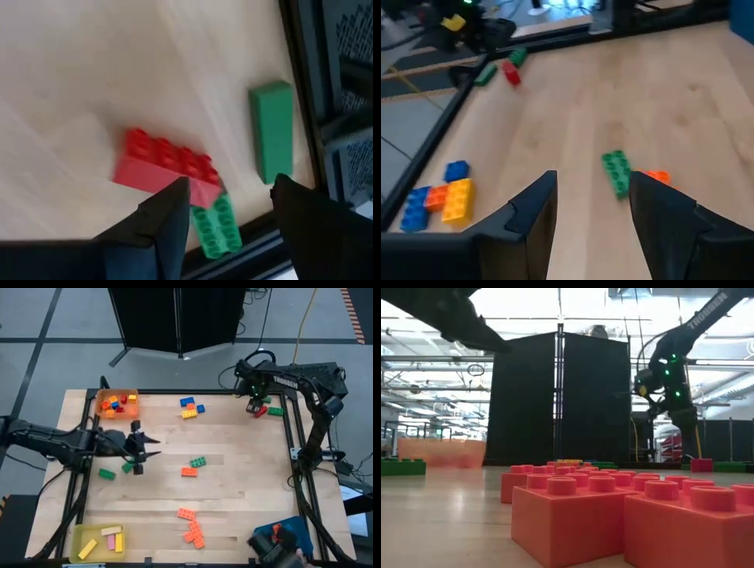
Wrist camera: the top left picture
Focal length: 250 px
How far sideways must you move the gripper to be aligned with the smooth green bar at (x=273, y=130), in inches? Just the number. Count right as positive. Answer: 1.3
To center the gripper on the red block at (x=163, y=162), go left or right? Answer: left
How long is a straight line from the fingertips to the small green studded block at (x=217, y=224), in inches? Just the number. Answer: 3.6
